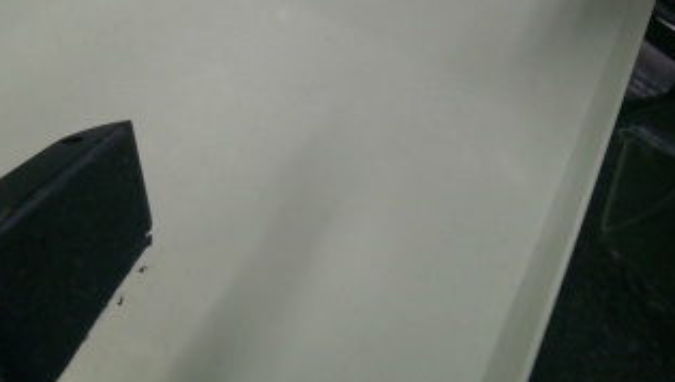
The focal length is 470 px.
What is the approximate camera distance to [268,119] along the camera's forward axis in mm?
191

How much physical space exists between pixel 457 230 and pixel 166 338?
0.116m

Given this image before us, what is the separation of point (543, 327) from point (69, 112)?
0.632 ft

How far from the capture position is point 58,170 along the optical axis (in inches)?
2.65

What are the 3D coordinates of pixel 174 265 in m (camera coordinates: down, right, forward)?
(0.025, -0.055, 0.158)

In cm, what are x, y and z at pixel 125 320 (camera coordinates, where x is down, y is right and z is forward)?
(4.1, -6.7, 14.7)

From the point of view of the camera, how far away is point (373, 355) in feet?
0.529

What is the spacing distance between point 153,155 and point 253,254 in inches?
2.08

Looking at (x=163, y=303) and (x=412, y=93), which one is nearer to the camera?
(x=163, y=303)

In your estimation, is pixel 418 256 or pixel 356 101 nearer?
pixel 418 256

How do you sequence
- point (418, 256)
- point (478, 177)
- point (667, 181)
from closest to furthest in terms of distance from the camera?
point (667, 181)
point (418, 256)
point (478, 177)

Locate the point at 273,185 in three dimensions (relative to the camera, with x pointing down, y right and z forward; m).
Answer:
(-0.002, -0.025, 0.179)

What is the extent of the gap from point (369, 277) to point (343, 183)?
0.039 m

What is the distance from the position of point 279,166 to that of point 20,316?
0.418 ft

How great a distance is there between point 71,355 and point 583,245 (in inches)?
8.45

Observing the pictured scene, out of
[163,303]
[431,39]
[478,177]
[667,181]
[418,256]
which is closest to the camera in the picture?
[667,181]

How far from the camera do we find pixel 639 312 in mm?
197

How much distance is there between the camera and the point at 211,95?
0.620 ft

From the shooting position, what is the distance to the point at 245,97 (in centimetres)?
19.3

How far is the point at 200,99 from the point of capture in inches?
7.35

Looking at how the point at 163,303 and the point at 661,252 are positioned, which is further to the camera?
the point at 163,303

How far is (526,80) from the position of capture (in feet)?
0.776

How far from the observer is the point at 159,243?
160 mm
